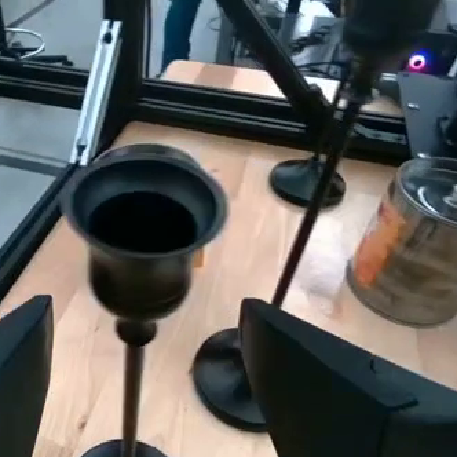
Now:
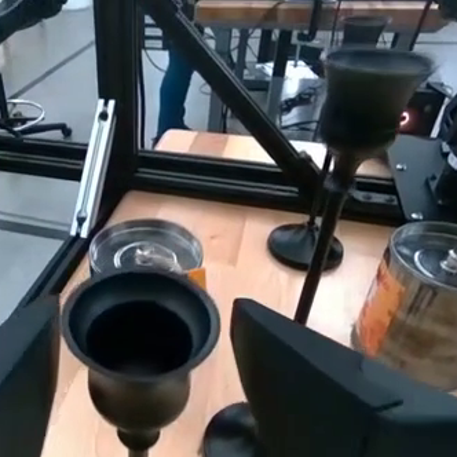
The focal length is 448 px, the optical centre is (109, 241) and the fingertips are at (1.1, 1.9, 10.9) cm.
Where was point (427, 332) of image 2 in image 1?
[423, 266]
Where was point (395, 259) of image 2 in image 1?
[400, 192]
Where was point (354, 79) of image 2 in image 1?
out of view
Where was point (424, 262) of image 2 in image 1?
[428, 197]
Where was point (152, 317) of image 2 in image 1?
[157, 208]
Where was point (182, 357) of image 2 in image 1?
[186, 243]
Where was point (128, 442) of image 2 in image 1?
[126, 335]
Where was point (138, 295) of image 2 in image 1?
[143, 186]
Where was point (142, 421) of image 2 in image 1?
[141, 310]
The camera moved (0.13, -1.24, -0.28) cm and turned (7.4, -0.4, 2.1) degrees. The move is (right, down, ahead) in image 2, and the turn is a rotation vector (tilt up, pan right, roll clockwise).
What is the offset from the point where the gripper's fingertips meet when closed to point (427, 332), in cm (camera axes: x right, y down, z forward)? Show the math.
In image 1: (423, 266)
Lens distortion: small
Without the rotation = (423, 266) rotated by (-7.4, 0.4, -2.1) degrees = (434, 313)
Disparity in y = 313 - 332 = -19 px
Pixels from centre = 313 - 241 = 72 px
Depth = (focal length × move down - pixels from centre × move ahead) / disparity = (448 × (-1.24) - 72 × (-0.28)) / (-19) = (-555.52 - (-20.16)) / (-19) = -535.36 / (-19) = 28.2 cm
Right of the camera ≈ 20.3 cm
Down from the camera ≈ 5.8 cm
From the fingertips = (right, down, depth) - fingertips = (20.3, 5.8, 28.2) - (1.1, 1.9, 10.9) = (19.2, 3.9, 17.3) cm
Would closing now pinch that exact spot? no
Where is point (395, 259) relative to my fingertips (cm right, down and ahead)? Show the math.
In image 1: (400, 192)
Lens distortion: small
Without the rotation = (400, 192) rotated by (-7.4, 0.4, -2.1) degrees = (401, 239)
Disparity in y = 239 - 259 = -20 px
Pixels from centre = 239 - 241 = -2 px
Depth = (focal length × move down - pixels from centre × move ahead) / disparity = (448 × (-1.24) - (-2) × (-0.28)) / (-20) = (-555.52 - 0.56) / (-20) = -556.08 / (-20) = 27.8 cm
Right of the camera ≈ 17.9 cm
Down from the camera ≈ 1.1 cm
From the fingertips = (right, down, depth) - fingertips = (17.9, 1.1, 27.8) - (1.1, 1.9, 10.9) = (16.8, -0.8, 16.9) cm
Would closing now pinch that exact spot? no
